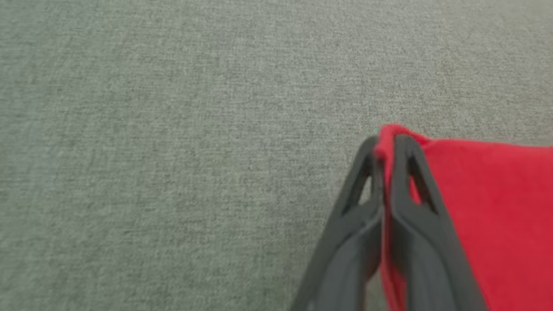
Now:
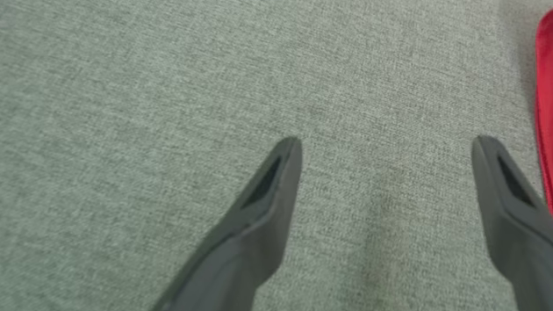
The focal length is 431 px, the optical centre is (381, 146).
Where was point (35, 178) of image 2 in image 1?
out of view
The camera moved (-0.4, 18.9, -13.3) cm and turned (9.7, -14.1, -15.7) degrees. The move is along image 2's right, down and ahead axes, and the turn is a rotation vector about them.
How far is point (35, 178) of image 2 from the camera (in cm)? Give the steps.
Match in image 1: out of view, so can't triangulate
Estimated depth ≈ 11.6 cm
